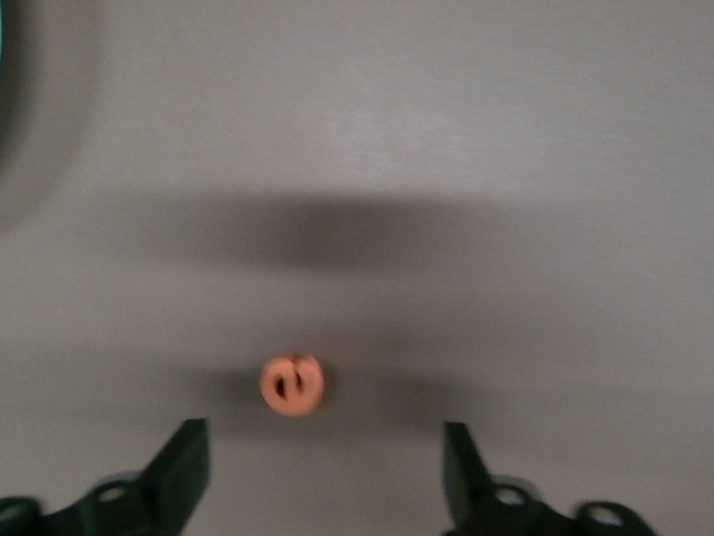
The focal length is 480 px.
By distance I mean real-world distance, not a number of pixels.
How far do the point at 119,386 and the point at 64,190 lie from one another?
9.1cm

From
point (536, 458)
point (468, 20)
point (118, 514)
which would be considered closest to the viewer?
point (118, 514)

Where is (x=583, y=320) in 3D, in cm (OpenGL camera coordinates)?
(9.6, -2.2, -19.9)

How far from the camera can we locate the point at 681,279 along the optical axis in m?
0.194

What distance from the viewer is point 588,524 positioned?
0.321 feet

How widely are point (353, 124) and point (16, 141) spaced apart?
0.145m

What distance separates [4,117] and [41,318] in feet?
0.291

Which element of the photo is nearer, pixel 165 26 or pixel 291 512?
pixel 165 26

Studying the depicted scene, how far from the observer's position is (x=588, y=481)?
212 millimetres

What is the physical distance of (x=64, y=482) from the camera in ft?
0.753

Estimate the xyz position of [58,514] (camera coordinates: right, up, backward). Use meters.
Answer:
(-0.070, -0.058, -0.111)

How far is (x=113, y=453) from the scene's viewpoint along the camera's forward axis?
0.225 m

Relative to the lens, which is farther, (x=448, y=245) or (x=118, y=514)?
(x=448, y=245)

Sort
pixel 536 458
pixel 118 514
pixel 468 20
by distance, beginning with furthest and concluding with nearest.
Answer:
pixel 536 458
pixel 468 20
pixel 118 514

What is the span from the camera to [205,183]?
20.0cm

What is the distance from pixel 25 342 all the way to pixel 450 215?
20.1cm

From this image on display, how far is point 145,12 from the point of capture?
0.191 metres

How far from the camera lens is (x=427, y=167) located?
0.193 meters

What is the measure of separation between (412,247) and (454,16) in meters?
0.092

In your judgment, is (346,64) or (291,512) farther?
(291,512)

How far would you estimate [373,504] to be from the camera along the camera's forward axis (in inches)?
8.69

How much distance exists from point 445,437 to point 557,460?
0.322 ft

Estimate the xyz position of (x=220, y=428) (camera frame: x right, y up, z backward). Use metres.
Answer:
(-0.063, -0.074, -0.219)
